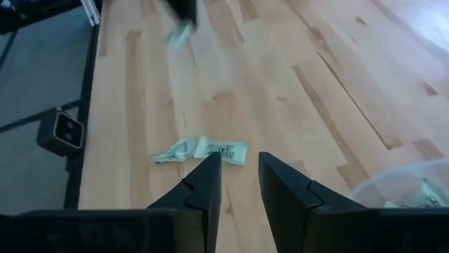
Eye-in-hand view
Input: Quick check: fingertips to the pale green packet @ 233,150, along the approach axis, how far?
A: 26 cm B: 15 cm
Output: B
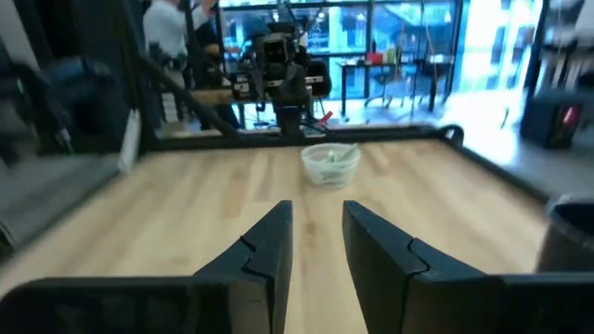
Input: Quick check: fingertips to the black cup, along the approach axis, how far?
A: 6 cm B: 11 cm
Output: B
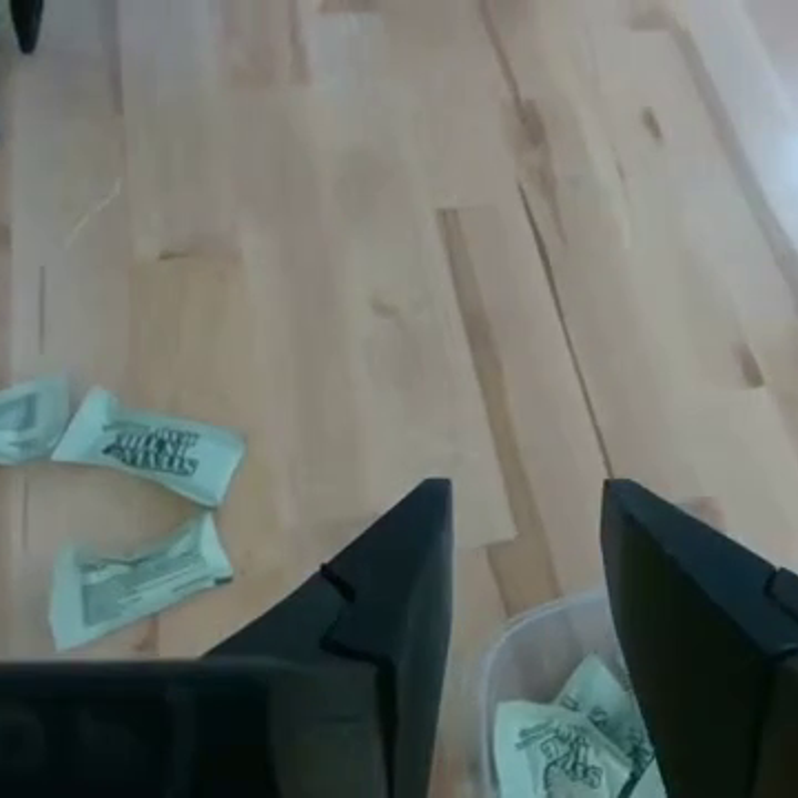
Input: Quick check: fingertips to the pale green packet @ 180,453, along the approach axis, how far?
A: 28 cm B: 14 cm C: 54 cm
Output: B
